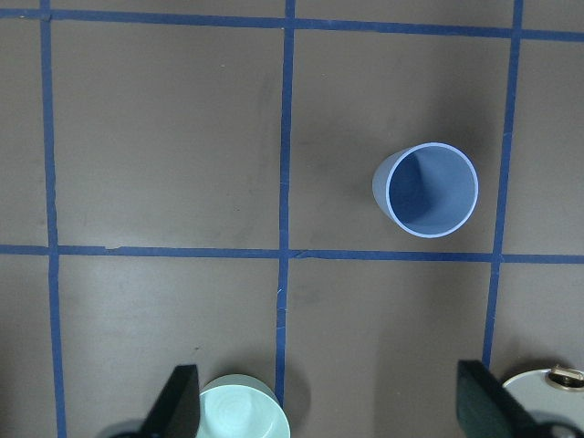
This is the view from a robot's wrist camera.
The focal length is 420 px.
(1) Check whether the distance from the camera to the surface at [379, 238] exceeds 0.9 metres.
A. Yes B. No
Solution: B
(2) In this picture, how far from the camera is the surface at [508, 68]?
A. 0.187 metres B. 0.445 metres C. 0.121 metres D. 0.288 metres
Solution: B
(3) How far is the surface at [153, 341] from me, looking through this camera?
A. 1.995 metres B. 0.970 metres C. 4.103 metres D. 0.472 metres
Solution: D
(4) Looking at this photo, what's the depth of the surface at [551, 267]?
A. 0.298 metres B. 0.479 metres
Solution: B
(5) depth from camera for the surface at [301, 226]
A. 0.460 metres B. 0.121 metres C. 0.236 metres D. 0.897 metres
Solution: A
